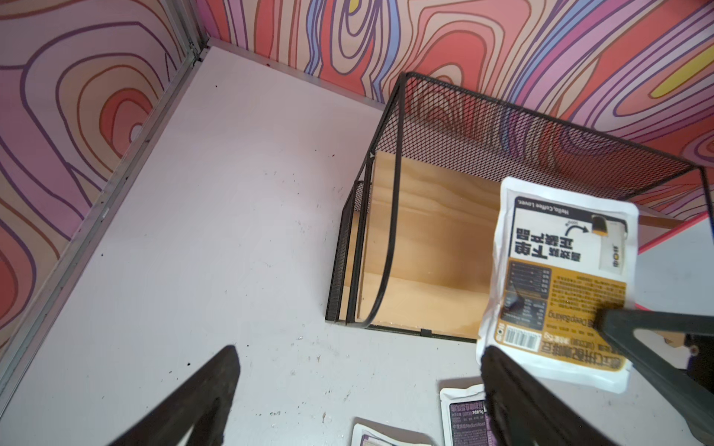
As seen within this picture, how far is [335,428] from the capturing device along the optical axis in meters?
0.314

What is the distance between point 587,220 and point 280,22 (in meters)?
0.487

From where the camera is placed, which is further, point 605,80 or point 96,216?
point 605,80

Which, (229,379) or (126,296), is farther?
(126,296)

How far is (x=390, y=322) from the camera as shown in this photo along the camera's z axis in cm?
19.9

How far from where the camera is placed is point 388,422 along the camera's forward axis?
329mm

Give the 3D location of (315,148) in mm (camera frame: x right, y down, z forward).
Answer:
(-72, -114, 424)

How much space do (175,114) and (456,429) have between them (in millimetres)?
593

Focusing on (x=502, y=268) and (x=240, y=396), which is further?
(x=240, y=396)

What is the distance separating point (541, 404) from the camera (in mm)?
68

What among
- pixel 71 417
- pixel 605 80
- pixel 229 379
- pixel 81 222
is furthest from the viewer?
pixel 605 80

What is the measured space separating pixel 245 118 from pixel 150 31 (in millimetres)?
175

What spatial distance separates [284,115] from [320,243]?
0.221 meters

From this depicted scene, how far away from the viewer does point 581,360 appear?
16.3 centimetres

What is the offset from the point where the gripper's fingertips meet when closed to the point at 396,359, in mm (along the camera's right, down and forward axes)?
(55, 135, 259)

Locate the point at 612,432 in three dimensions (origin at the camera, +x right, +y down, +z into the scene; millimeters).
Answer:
(404, 317, 395)

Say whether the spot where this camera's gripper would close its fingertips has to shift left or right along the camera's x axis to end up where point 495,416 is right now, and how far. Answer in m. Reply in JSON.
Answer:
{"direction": "right", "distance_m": 0.048}

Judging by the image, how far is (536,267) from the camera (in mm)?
166

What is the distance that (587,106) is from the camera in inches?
16.85

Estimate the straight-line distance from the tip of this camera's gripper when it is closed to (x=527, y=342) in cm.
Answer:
13.2

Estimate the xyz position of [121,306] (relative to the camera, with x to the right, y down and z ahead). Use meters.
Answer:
(-0.286, 0.099, 0.302)

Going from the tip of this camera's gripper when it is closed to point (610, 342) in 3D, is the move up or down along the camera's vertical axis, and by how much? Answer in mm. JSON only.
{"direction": "down", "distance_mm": 23}

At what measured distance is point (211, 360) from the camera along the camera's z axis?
0.268ft

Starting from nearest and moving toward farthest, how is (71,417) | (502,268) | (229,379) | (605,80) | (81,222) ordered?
(229,379) < (502,268) < (71,417) < (81,222) < (605,80)

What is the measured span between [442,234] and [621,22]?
1.249 feet

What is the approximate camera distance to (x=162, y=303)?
312 mm

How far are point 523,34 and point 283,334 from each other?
0.519 m
